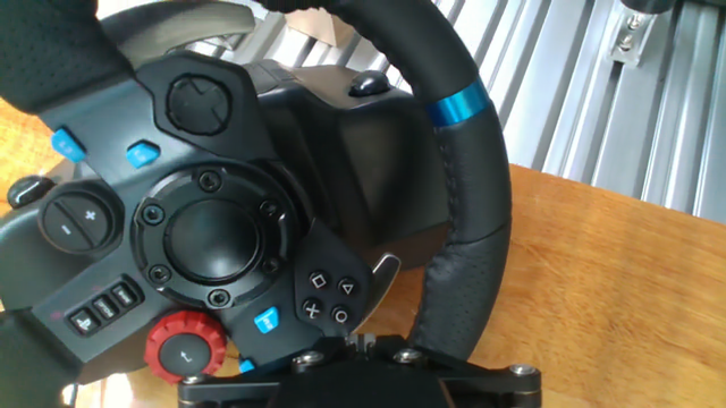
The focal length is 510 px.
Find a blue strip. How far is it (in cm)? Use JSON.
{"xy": [456, 108], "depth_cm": 20.0}
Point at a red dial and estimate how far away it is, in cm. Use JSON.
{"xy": [186, 347], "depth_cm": 22.7}
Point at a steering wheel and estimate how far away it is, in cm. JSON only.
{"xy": [471, 215], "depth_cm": 22.3}
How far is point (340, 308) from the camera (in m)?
0.24
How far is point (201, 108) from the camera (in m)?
0.21
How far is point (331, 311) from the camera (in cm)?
24.1
